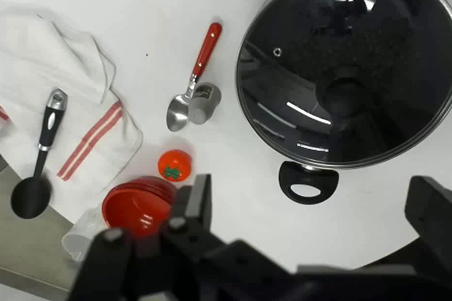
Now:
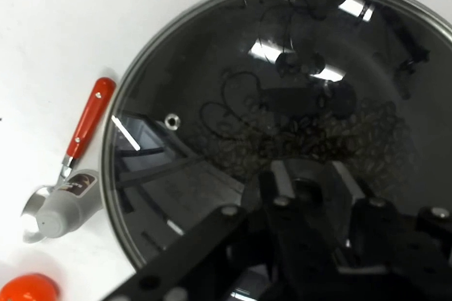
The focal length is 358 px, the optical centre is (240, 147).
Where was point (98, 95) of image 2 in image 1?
[212, 35]
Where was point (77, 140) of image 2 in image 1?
[200, 64]
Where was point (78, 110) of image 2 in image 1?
[197, 45]
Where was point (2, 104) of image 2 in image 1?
[148, 45]
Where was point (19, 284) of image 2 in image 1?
[169, 155]
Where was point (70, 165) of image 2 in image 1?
[195, 80]
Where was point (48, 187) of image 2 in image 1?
[181, 95]
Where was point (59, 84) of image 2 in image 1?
[185, 29]
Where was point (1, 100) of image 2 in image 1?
[147, 42]
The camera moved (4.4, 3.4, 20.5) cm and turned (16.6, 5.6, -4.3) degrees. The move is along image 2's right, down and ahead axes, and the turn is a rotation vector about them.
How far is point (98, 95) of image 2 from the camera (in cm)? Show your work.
Match in image 1: (212, 35)
Lens distortion: small
Without the rotation = (212, 35) rotated by (-16.6, -5.6, 4.3) degrees = (183, 139)
Parallax in x = 183 − 98 = 85 px
Pixels from centre = 183 − 240 = -57 px
Depth = (focal length × move right − pixels from centre × move ahead) ÷ parallax = (358 × 4.4 − (-57) × 20.5) ÷ 85 = (1575.2 − (-1168.5)) ÷ 85 = 2743.7 ÷ 85 = 32.3 cm
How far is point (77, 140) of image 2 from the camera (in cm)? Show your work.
Match in image 1: (200, 64)
Lens distortion: small
Without the rotation = (200, 64) rotated by (-16.6, -5.6, 4.3) degrees = (168, 165)
Parallax in x = 168 − 77 = 91 px
Pixels from centre = 168 − 240 = -72 px
Depth = (focal length × move right − pixels from centre × move ahead) ÷ parallax = (358 × 4.4 − (-72) × 20.5) ÷ 91 = (1575.2 − (-1476)) ÷ 91 = 3051.2 ÷ 91 = 33.5 cm
